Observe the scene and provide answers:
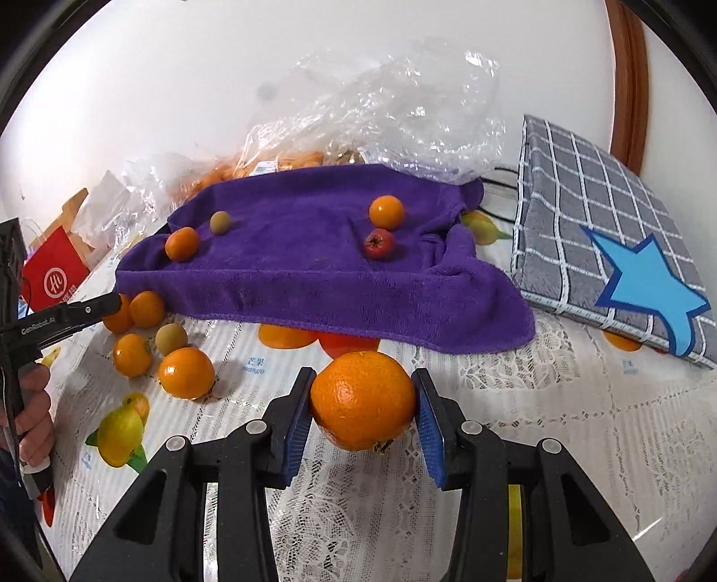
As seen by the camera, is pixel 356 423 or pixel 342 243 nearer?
pixel 356 423

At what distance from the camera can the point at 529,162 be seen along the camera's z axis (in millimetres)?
245

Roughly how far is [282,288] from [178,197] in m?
0.37

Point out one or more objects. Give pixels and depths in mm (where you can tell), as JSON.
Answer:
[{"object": "purple towel", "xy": [314, 264]}, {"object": "small orange fruit", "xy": [386, 211], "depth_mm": 225}, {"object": "small red fruit", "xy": [379, 244], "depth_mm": 198}, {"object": "blue star", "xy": [614, 251]}]

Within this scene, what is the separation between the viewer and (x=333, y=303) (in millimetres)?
159

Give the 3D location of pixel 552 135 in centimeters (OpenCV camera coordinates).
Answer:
(24.9, -22.4, 24.8)

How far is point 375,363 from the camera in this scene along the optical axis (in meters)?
0.10

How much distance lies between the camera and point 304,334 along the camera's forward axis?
0.570 ft

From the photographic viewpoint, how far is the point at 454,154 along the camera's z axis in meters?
0.26

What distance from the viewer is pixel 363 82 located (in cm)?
32.3

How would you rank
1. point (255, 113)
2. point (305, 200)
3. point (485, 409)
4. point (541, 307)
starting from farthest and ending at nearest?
point (255, 113) → point (305, 200) → point (541, 307) → point (485, 409)

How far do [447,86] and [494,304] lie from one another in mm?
257

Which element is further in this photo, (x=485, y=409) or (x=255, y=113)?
(x=255, y=113)

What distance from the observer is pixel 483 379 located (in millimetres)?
136

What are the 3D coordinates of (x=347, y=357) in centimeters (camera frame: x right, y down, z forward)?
(-0.6, 2.0, 10.4)

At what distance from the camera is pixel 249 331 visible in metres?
0.18

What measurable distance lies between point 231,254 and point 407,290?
0.19 meters

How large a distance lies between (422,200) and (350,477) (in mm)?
247
